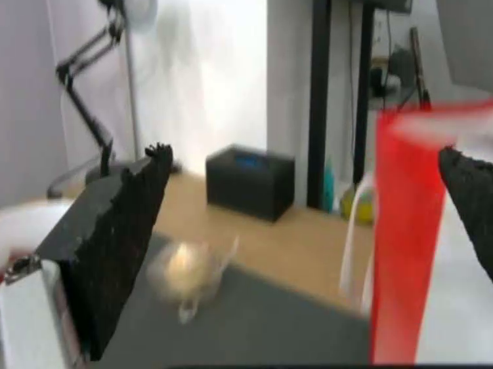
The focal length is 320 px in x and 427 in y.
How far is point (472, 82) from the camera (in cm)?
165.4
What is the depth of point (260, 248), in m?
0.684
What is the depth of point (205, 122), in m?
0.970
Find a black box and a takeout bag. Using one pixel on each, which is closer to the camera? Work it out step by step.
Black box: pixel (248, 180), depth ≈ 76.9 cm
Takeout bag: pixel (406, 234), depth ≈ 21.6 cm
Depths: 21.6 < 76.9
Closer to the camera: takeout bag
